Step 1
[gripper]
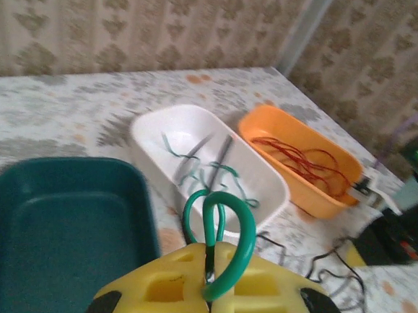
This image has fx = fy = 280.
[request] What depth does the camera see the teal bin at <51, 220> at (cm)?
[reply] approximately 34.0 cm
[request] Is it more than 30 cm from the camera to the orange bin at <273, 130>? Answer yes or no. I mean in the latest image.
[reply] yes
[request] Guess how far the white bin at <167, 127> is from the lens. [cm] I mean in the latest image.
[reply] approximately 48.8 cm
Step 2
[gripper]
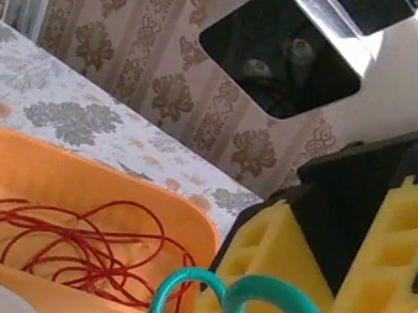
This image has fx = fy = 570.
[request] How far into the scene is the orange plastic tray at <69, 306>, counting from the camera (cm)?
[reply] approximately 39.6 cm
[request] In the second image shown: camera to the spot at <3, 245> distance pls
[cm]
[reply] approximately 47.8 cm
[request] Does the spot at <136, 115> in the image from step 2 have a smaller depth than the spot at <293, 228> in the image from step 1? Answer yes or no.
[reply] no
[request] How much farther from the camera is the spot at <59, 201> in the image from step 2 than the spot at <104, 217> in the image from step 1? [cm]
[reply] 17.3 cm
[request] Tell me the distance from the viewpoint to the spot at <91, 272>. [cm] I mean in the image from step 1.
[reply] approximately 31.7 cm
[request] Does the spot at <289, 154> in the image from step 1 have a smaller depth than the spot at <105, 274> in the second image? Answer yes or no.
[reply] no
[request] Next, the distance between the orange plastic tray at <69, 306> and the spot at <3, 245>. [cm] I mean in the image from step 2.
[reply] approximately 11.5 cm
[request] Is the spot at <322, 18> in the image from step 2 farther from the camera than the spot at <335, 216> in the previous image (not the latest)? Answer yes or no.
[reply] no
